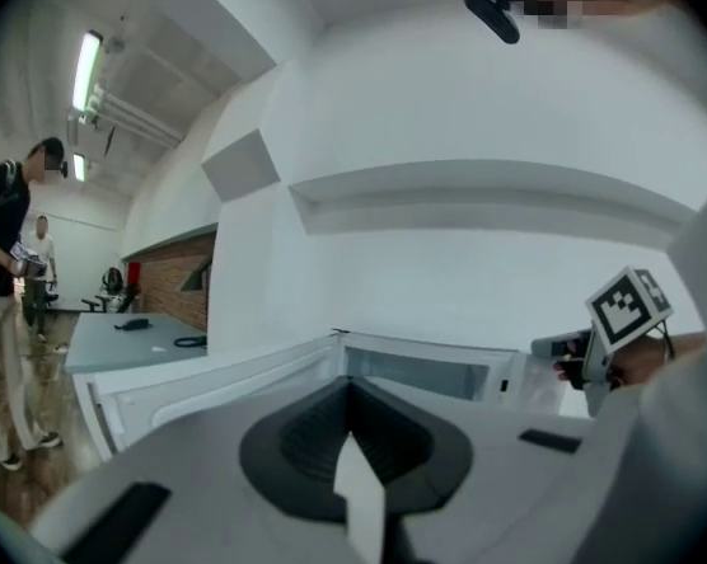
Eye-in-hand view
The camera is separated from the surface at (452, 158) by 44.3 cm.
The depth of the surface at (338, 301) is 69.9 cm.
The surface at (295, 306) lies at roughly 72.2 cm from the camera.
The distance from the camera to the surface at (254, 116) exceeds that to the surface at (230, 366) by 36.2 cm.
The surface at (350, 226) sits 71.2 cm from the camera.
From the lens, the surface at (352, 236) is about 70.4 cm away.
